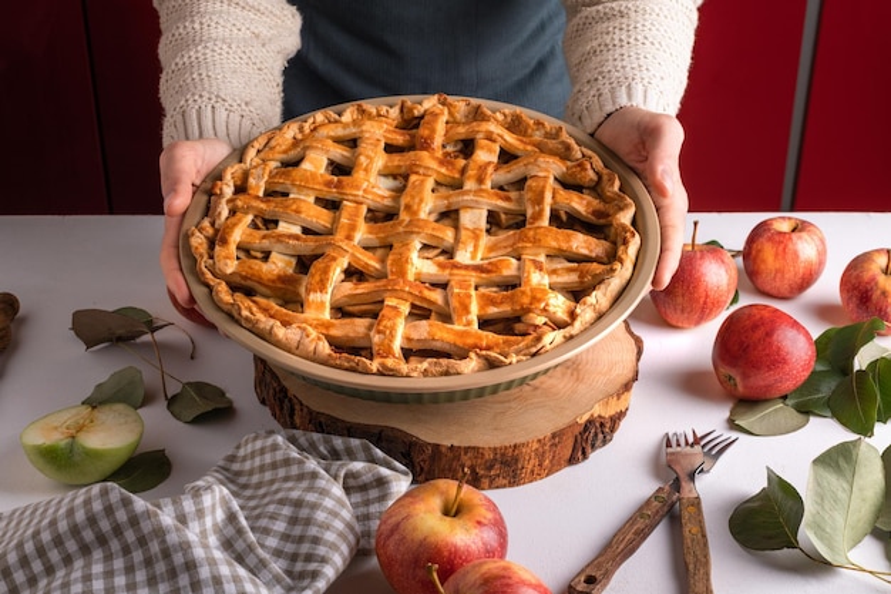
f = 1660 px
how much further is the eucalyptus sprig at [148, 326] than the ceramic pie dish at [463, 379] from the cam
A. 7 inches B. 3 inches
A
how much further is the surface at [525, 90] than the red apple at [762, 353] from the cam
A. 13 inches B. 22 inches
A
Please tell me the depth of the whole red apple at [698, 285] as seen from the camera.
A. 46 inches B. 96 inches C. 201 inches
A
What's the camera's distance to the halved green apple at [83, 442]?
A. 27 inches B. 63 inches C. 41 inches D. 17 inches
C
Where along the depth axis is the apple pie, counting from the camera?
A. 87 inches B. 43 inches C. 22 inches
B
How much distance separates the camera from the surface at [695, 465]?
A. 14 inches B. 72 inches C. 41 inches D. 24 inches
C
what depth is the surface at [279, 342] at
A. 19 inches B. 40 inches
B
